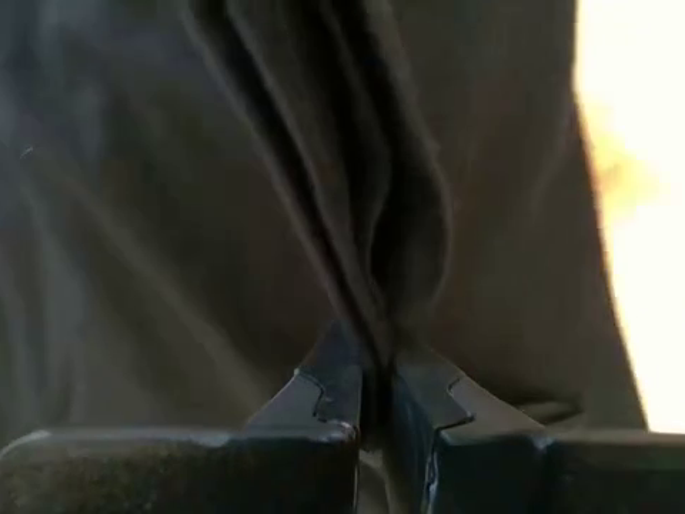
**Of pixel (163, 224) and pixel (420, 491), which is a longer way from the camera?**
pixel (163, 224)

**Of pixel (189, 411) and pixel (618, 136), which is a longer way from the camera?**
pixel (189, 411)

**Of pixel (46, 347) and pixel (271, 413), which is a longer way from the camera?**
pixel (46, 347)

**How far away does pixel (9, 260) sit from the point where this was shot? Use millimeters. A rough figure will do. Say it as you would aloud.**
one hundred ninety millimetres

**How far would I have to move to get from pixel (189, 411) to pixel (420, 491) in a straight line? Use millimeters. A rough figure will do. Say it as you would aloud.**
one hundred forty-one millimetres

